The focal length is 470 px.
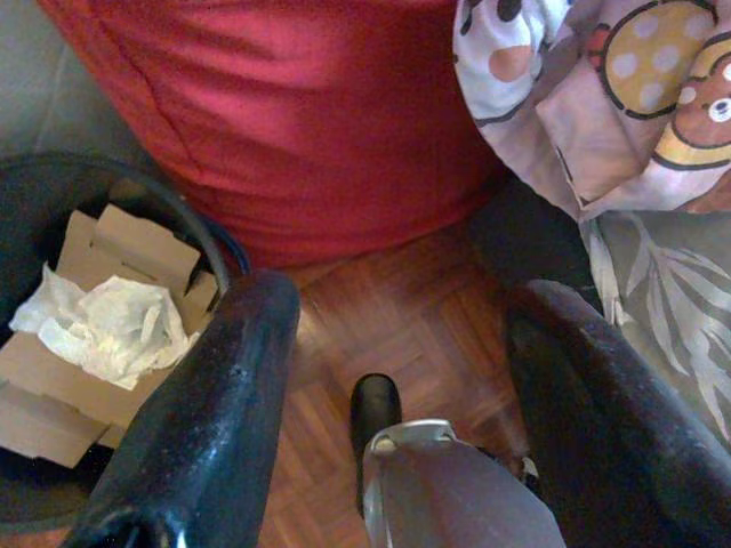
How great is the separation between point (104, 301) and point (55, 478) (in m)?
0.168

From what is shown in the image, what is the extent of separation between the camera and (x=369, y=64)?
30.8 centimetres

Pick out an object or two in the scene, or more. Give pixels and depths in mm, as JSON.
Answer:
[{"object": "dark bin", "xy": [171, 206], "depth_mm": 415}, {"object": "wooden floor", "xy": [400, 308], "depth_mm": 673}]

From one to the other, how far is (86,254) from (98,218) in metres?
0.038

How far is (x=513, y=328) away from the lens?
98 mm

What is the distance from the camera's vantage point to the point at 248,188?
402 mm

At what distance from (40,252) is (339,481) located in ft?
1.503

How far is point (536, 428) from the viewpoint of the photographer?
0.088 meters

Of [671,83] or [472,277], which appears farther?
[472,277]

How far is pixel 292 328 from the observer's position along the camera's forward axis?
90 millimetres

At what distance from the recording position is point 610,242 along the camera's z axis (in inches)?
16.36

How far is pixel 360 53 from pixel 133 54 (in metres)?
0.134

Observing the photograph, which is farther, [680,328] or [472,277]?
[472,277]

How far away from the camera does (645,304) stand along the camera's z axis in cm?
40.5

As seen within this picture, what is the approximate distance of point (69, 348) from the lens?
0.454 m

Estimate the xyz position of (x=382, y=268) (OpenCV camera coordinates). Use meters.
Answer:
(0.025, -0.008, 0.679)

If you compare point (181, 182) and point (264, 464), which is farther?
point (181, 182)

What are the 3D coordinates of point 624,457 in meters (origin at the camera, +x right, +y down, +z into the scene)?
(0.035, 0.024, 0.061)
